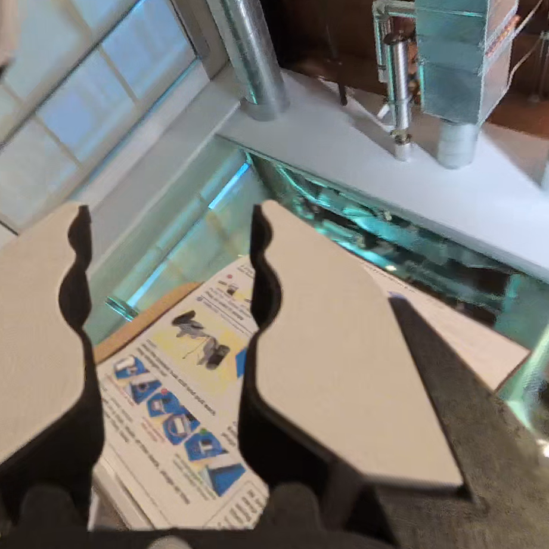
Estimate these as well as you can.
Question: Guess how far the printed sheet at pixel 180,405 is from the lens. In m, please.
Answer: 0.460 meters.

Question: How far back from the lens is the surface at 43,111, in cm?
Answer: 293.1 centimeters.

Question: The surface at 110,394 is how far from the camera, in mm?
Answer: 464 millimeters.

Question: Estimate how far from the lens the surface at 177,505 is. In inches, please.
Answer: 15.7 inches.

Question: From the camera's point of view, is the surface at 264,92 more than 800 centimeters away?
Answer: No.

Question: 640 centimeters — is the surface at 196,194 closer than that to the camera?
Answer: Yes.

